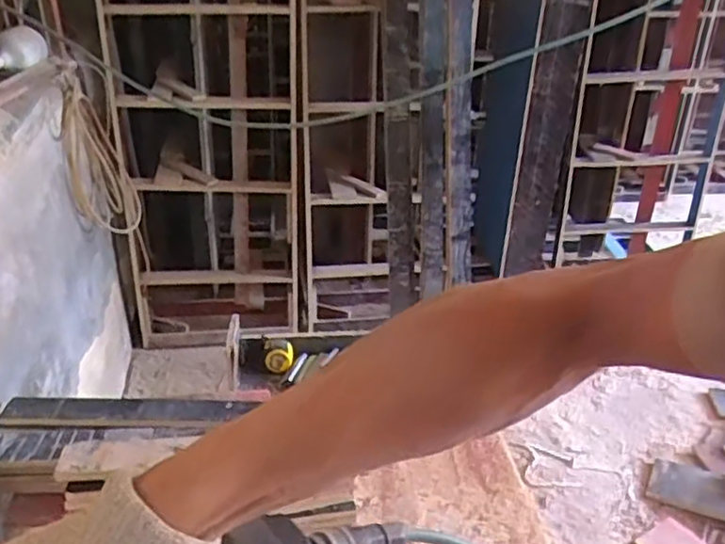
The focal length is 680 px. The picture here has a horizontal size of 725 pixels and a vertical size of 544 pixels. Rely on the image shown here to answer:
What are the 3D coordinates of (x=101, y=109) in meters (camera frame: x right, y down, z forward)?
(-0.710, -0.441, 1.844)

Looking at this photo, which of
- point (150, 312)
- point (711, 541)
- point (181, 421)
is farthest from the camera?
point (150, 312)

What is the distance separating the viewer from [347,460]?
1.125ft

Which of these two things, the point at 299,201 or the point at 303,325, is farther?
the point at 303,325

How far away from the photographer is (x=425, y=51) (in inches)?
67.97

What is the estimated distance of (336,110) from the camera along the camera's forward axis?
198.6 cm

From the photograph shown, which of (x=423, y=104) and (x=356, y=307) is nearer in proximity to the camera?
(x=423, y=104)

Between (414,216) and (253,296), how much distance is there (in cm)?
66.9

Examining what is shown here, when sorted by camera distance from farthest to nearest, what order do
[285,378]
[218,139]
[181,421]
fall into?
[218,139]
[285,378]
[181,421]

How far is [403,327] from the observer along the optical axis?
0.345 m

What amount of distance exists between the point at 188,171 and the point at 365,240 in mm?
694

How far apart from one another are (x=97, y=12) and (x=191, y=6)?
24.5 centimetres

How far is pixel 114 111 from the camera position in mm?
1920

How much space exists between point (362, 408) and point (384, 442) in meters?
0.031

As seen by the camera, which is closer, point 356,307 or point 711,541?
point 711,541

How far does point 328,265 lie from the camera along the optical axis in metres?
2.452

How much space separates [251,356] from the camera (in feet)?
4.513

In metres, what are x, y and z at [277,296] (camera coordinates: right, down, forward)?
(-0.308, 0.090, 2.455)

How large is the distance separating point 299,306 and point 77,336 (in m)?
0.941

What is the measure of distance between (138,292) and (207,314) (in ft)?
0.913

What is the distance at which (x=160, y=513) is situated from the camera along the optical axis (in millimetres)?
298

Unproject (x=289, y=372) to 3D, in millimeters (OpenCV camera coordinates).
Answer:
(-144, 198, 1340)

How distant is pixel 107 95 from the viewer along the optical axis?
1.858m
